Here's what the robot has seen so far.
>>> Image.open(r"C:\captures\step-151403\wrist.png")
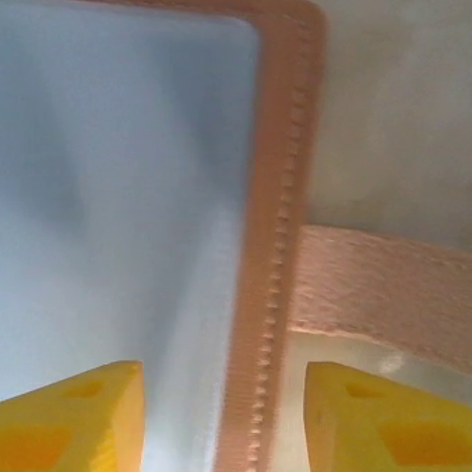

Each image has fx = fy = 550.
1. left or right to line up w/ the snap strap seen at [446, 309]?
right
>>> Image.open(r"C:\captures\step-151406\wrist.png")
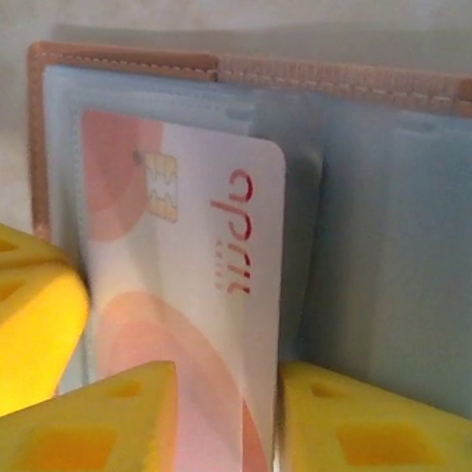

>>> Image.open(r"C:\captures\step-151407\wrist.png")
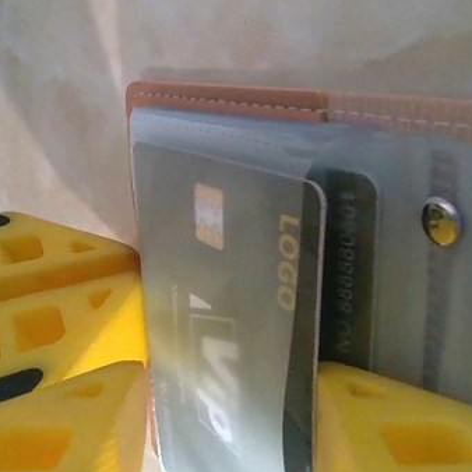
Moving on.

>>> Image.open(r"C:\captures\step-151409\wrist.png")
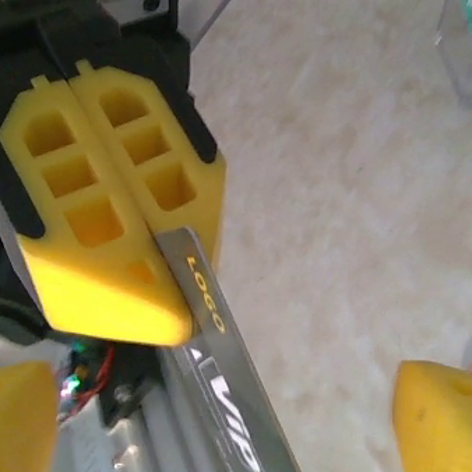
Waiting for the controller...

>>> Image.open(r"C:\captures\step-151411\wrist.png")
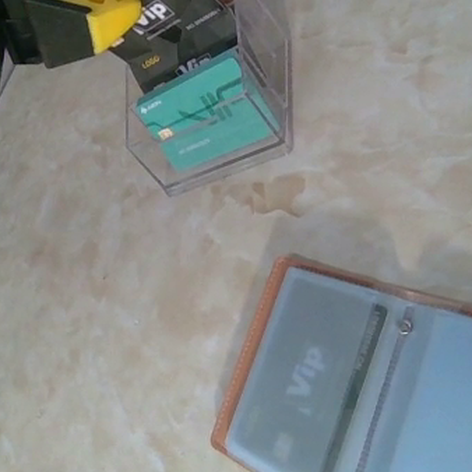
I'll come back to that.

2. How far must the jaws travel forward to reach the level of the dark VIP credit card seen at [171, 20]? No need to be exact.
about 29cm
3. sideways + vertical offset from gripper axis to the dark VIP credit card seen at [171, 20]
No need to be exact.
left by 3cm and up by 1cm
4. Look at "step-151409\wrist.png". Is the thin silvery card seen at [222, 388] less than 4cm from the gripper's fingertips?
yep
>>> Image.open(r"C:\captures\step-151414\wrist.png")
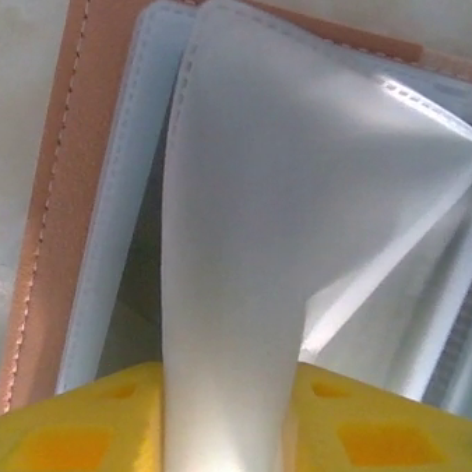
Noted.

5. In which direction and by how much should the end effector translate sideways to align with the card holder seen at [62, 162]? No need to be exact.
left by 3cm
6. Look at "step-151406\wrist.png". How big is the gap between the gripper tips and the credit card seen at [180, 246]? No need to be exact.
about 3cm
